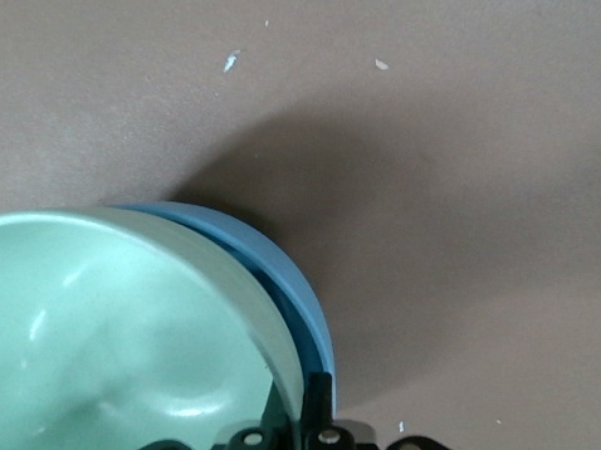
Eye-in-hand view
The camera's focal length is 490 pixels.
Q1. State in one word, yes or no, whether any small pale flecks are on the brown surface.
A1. Yes

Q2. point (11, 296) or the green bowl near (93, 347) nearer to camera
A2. Looks like point (11, 296).

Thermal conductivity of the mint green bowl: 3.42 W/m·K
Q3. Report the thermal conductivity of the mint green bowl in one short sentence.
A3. The mint green bowl's thermal conductivity is 3.42 W/m·K.

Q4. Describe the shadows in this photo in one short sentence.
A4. A soft, dark shadow spreads across the surface to the right of the bowls.

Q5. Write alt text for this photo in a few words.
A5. Mint green and blue bowls on a brown surface

